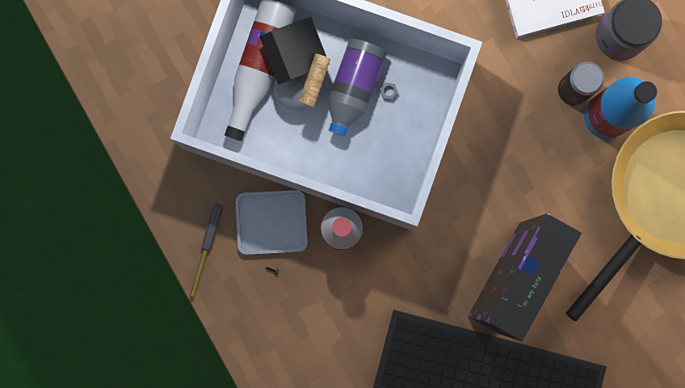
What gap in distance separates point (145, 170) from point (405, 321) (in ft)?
1.613

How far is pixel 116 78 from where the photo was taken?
7.576 feet

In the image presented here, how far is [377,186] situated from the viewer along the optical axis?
229.5 cm

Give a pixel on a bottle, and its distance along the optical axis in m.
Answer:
(620,107), 2.088 m

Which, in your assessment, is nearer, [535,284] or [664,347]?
[535,284]

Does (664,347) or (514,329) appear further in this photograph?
(664,347)

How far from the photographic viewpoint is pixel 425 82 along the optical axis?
2.306 metres

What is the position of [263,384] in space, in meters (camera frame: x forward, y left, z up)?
(2.278, 0.128, -0.310)

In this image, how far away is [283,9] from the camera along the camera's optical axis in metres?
2.250

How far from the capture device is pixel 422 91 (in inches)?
90.75

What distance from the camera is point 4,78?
10.210 feet

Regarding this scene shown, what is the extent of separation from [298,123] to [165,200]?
252mm

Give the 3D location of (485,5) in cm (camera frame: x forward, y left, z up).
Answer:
(231.7, -23.8, 31.3)

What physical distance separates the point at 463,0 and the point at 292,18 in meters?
0.289

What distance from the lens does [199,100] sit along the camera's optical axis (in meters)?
2.194

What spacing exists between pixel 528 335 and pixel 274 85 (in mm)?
582

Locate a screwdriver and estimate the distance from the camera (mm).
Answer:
(208, 242), 2276 mm

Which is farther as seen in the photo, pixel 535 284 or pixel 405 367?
pixel 405 367

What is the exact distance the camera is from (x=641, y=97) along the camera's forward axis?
2005 millimetres
